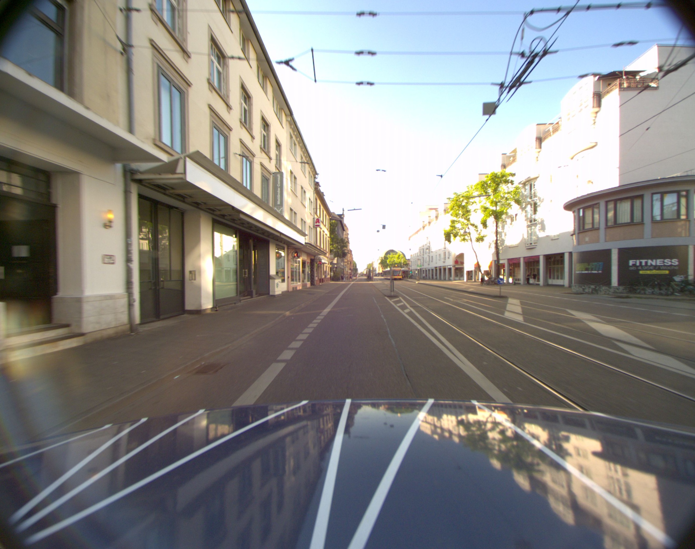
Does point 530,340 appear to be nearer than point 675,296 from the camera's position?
Yes

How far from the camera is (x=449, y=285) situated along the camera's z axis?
63.6m

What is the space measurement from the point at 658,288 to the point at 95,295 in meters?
24.6

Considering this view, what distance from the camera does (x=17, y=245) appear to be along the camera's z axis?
470 cm

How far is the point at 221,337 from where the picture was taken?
21.7 ft

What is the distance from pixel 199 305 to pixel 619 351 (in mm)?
13166

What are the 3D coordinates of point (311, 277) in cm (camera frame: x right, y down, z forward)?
(-440, 8, 2845)

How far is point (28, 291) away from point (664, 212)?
26.1 meters

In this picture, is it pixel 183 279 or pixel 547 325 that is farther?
pixel 547 325

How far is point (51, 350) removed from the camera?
4.43m

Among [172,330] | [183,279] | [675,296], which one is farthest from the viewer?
[675,296]

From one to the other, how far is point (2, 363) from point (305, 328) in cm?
569

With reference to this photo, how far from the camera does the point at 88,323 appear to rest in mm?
4907

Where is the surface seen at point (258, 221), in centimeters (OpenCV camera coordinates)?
(-365, -226, 980)

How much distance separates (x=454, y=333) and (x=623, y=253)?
14.4 m

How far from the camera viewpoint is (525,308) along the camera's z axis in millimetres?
17887

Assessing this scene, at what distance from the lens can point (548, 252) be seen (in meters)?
26.4

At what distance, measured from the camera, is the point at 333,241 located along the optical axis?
45.3m

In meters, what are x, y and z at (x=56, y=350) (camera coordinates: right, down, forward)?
(-5.23, 1.32, 4.37)

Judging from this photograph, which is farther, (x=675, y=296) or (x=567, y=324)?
(x=675, y=296)

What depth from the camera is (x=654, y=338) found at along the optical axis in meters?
9.02

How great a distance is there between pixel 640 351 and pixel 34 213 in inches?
600

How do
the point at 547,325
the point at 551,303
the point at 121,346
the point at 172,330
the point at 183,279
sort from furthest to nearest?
the point at 551,303 → the point at 547,325 → the point at 183,279 → the point at 172,330 → the point at 121,346
